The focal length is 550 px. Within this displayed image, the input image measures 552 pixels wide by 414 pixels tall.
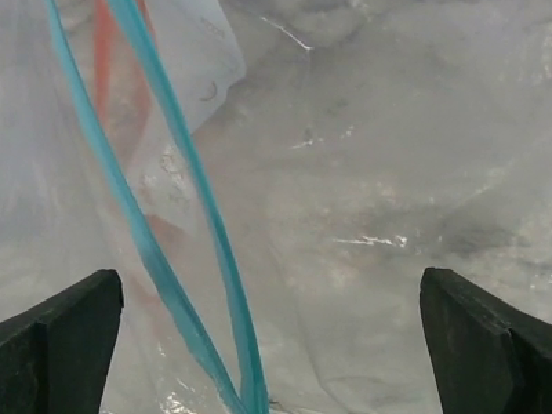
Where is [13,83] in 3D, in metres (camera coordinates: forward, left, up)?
(0.302, 0.144, 0.068)

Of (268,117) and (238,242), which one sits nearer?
(268,117)

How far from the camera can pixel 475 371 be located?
0.346ft

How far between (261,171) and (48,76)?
0.415 ft

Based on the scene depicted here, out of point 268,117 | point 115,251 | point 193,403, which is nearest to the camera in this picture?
point 268,117

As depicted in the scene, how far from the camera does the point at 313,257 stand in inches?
11.16

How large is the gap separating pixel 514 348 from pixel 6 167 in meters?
0.325

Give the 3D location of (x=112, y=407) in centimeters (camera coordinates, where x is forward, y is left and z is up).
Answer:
(42.4, 12.7, -15.6)

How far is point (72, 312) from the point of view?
0.115m

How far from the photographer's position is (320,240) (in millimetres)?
277

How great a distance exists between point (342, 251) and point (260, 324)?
79mm

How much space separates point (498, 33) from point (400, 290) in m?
0.131

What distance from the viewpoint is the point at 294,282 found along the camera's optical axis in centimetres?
29.6

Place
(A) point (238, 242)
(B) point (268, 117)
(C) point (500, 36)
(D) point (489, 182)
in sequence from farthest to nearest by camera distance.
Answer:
(A) point (238, 242)
(B) point (268, 117)
(D) point (489, 182)
(C) point (500, 36)

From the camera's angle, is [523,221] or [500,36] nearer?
[500,36]

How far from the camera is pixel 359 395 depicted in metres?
0.322

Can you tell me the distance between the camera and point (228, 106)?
10.12 inches

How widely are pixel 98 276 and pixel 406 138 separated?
14.9 cm

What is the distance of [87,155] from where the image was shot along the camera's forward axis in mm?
308

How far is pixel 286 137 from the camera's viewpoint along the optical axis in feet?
0.836

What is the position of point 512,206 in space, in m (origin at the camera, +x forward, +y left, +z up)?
(0.233, -0.103, 0.000)

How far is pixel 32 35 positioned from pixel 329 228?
0.182m

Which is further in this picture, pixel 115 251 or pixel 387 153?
pixel 115 251
